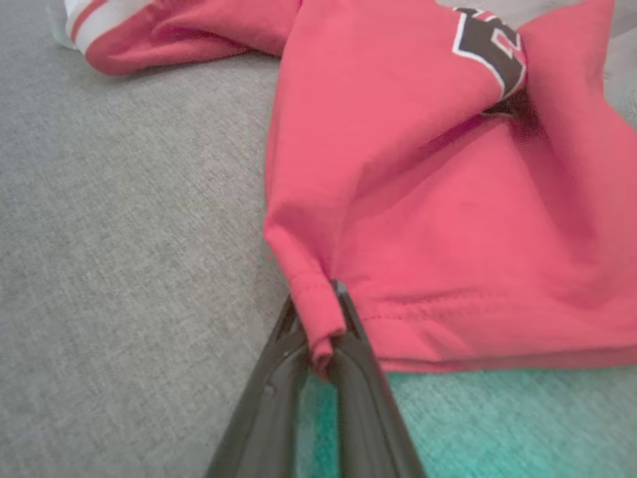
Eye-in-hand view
Query: The spot at pixel 539,457 nearer to the lens than the spot at pixel 88,250? Return JSON.
Result: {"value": true}
Query: distance from the spot at pixel 310,22 to the spot at pixel 124,270 (centimetres)? Return JSON.
Result: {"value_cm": 14.0}
Query: Which is nearer in depth, the spot at pixel 419,309 or the spot at pixel 490,86? Return JSON.
Result: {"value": "spot at pixel 419,309"}
Query: Compute the norm of the vector from the spot at pixel 419,309 to the spot at pixel 105,357. Use centimetres. Return JSON.
Result: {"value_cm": 9.5}
Query: Report the point-to-point distance between the spot at pixel 88,250 and the spot at pixel 490,86. Use centimetres. Return JSON.
Result: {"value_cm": 17.3}
Query: Which is closer: the spot at pixel 124,270, the spot at pixel 310,22? Return JSON.
Result: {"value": "spot at pixel 124,270"}
Query: Can you tell if the spot at pixel 105,357 is more than 21 centimeters away from the camera? Return JSON.
Result: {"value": false}
